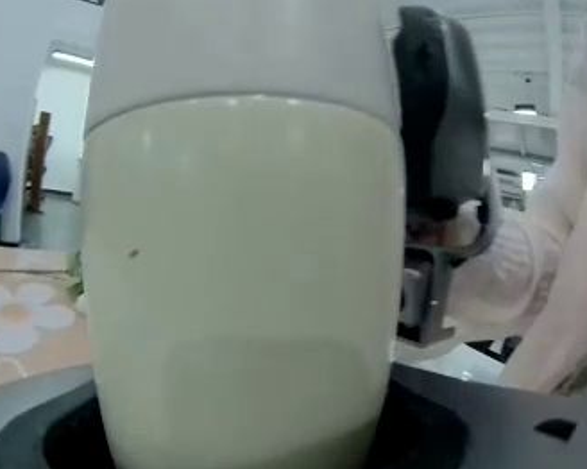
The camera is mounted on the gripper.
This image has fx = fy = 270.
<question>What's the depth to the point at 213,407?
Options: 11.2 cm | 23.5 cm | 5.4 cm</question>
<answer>5.4 cm</answer>
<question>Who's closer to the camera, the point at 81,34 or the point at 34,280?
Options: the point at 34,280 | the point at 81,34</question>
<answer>the point at 34,280</answer>
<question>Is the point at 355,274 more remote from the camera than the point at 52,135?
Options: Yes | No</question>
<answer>No</answer>
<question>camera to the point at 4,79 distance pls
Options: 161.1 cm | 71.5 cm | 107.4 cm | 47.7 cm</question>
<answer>107.4 cm</answer>
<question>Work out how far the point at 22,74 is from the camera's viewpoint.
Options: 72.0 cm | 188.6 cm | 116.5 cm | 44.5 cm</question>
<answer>116.5 cm</answer>
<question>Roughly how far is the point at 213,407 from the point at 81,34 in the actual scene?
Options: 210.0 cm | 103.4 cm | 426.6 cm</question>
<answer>426.6 cm</answer>
